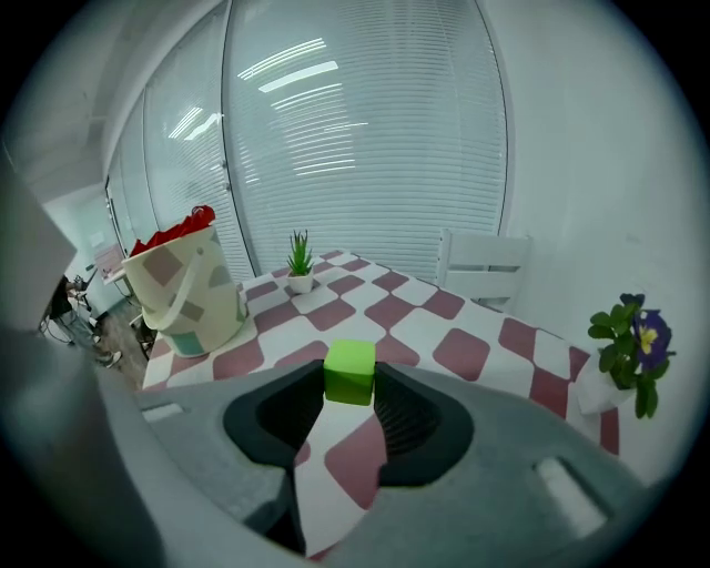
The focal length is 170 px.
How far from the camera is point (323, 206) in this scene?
1.969 feet

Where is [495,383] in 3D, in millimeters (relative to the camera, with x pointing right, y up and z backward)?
(180, -130, -154)

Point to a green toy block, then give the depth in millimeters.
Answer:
[348,373], 103 millimeters

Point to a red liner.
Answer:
(175, 231)

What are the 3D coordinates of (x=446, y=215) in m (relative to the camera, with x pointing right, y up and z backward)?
(0.321, 0.223, -0.511)

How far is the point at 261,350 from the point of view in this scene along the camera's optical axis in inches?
9.27

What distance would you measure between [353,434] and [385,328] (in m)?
0.160

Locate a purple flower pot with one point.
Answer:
[624,344]

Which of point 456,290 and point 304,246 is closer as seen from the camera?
point 304,246

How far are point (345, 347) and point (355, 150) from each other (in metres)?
0.606

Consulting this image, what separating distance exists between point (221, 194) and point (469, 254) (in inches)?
42.48

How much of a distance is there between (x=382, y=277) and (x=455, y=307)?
0.186m

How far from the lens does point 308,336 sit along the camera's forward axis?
0.260 m

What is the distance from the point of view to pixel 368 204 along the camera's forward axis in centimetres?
56.0

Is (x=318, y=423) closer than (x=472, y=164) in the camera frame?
Yes

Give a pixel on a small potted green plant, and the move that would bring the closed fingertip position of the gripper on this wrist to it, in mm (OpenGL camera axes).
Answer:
(298,263), offset (-112, 91, -252)

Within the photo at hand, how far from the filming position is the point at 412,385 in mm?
72

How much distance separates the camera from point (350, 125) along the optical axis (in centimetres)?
43.9

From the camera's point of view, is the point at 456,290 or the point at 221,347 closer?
the point at 221,347

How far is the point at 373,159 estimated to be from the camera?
48.2 cm

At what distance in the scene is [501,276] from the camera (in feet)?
1.617
